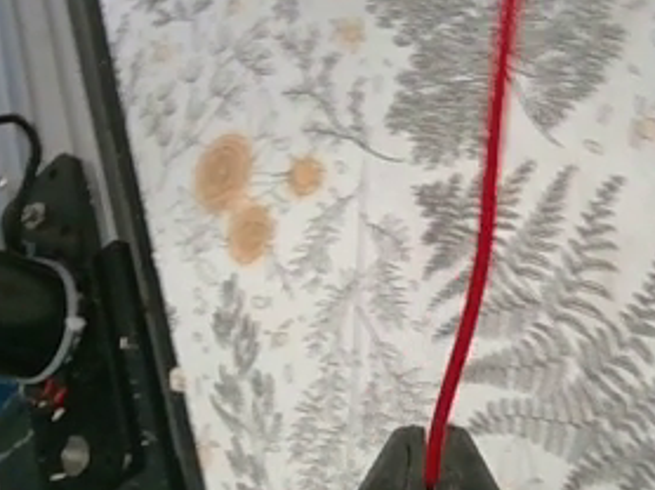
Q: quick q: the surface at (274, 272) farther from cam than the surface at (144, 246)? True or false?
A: false
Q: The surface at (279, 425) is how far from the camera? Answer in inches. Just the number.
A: 15.5
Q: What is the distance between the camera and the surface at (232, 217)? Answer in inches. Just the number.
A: 17.6
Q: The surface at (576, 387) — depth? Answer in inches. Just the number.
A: 12.1
